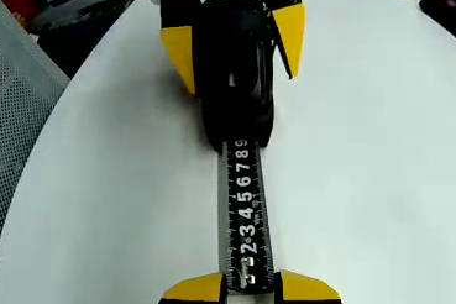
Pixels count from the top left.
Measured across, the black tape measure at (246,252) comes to 23 mm.
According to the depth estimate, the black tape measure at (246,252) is 123 mm from the camera.
